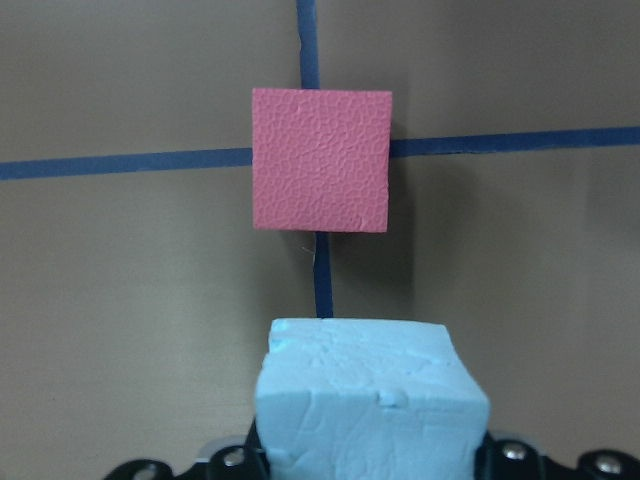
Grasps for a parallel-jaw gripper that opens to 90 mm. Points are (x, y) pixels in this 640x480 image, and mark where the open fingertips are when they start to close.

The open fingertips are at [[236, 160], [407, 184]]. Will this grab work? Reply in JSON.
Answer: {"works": true}

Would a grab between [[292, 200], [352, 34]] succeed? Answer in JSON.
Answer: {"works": false, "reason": "finger_hits_object"}

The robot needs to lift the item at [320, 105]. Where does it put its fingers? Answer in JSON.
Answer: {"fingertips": [[240, 163], [403, 164]]}

